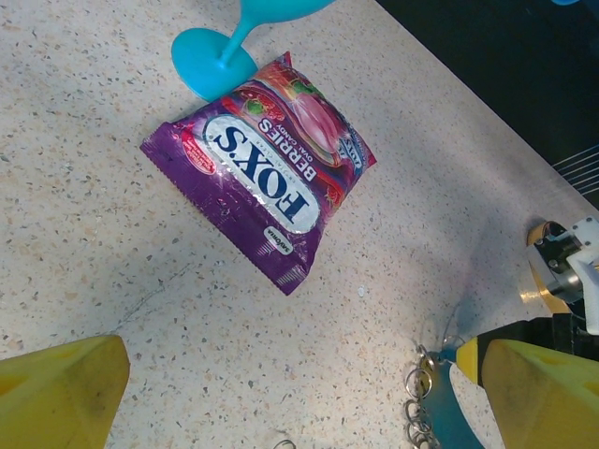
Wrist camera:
To center on the candy packet, the arm must translate left.
To be level with the candy packet, the gripper must still advance 171 mm.
